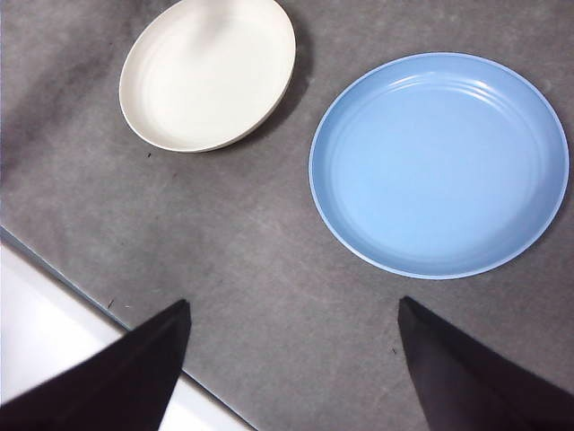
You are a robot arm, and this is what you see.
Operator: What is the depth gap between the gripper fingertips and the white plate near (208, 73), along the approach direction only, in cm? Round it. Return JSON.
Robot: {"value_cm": 37}
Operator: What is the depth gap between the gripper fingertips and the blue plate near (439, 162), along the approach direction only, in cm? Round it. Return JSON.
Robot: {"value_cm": 24}
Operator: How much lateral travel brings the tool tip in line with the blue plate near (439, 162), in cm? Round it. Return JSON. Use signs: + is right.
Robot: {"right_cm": 12}
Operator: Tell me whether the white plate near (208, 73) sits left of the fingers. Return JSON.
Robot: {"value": true}
